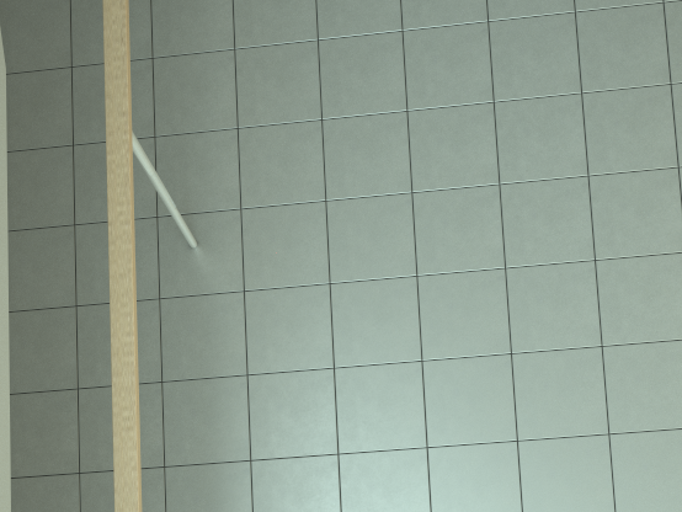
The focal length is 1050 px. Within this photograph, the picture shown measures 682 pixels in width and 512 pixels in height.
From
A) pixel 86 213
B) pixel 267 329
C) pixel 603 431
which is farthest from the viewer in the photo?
pixel 86 213

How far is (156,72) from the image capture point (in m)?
4.47

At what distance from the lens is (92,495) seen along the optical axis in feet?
12.5

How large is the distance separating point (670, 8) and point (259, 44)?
1.54m

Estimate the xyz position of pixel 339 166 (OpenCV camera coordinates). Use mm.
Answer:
(-5, -312, 4215)

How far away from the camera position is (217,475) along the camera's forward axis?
379 cm

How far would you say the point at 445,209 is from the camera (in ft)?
13.4

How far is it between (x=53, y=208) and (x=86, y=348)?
580 mm

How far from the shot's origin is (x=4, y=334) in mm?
2521

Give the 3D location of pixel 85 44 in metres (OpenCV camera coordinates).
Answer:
(-0.99, -0.77, 4.55)

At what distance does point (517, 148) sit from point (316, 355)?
1.07 meters

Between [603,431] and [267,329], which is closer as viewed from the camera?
[603,431]

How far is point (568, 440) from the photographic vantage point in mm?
3685

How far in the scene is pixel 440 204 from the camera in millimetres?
4101

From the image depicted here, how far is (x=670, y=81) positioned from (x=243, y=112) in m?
1.59

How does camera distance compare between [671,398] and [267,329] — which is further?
[267,329]

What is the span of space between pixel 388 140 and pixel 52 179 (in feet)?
4.26

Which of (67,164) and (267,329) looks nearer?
(267,329)

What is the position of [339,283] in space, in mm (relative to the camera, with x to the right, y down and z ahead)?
(-7, 104, 4026)

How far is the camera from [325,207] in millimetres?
4156

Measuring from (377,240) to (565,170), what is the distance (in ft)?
2.40

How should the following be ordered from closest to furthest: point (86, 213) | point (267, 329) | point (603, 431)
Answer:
point (603, 431) < point (267, 329) < point (86, 213)

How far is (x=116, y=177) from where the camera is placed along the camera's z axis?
3312mm
